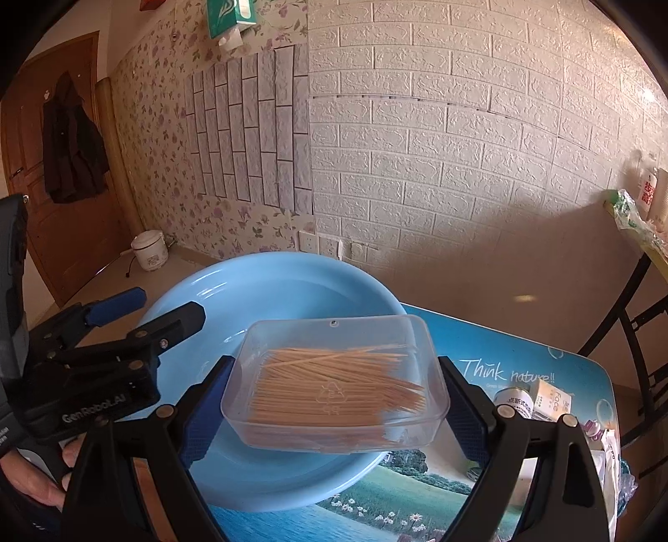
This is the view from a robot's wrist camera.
How much distance separates the camera from point <190, 100>? Tell me briefly.
=> Point <190, 100> sits 74.1 cm from the camera.
Distance of point <292, 454> from the lens? Tell me briefly.
=> From the lens, point <292, 454> is about 19.7 cm away.
Which has the lower depth value, point <523, 265> or point <486, 304>? Tell me briefly.
=> Looking at point <523, 265> and point <486, 304>, the camera sits closer to point <523, 265>.
I'd like the distance from the camera to point <297, 90>. Tell me briefly.
=> Point <297, 90> is at a depth of 59.5 cm.
How far into the scene is point <324, 71>, counting from the camera? Tell me briefly.
=> In this image, the depth of point <324, 71> is roughly 52.9 cm.
Find the depth of point <335, 133>. Tell me briefly.
=> Point <335, 133> has a depth from the camera of 64.3 cm.
